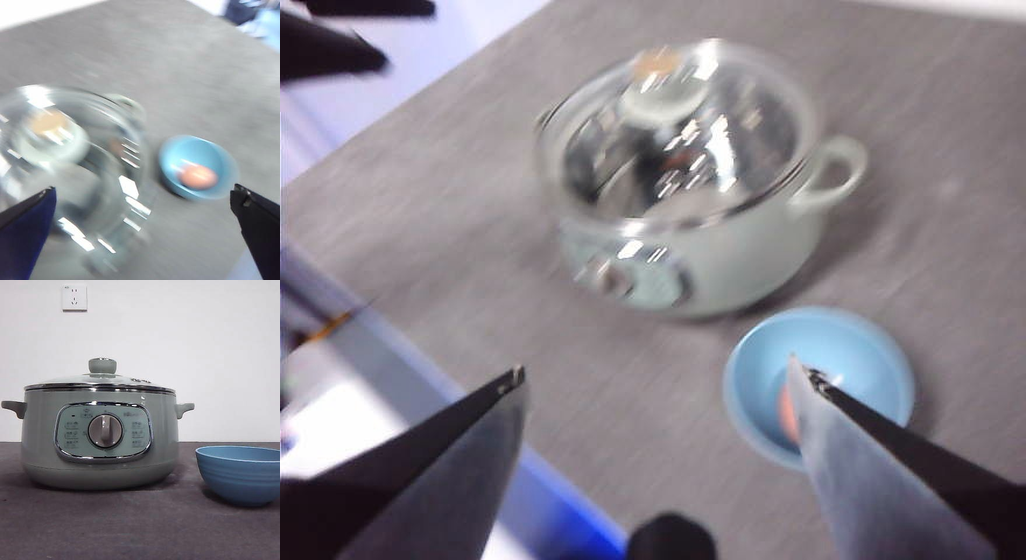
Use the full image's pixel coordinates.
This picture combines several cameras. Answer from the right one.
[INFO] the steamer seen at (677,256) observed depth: 0.384 m.
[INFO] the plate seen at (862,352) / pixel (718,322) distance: 0.129 m.
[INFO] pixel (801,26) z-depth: 0.742 m.
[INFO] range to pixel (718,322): 0.473 m.
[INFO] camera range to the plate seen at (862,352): 0.390 m.
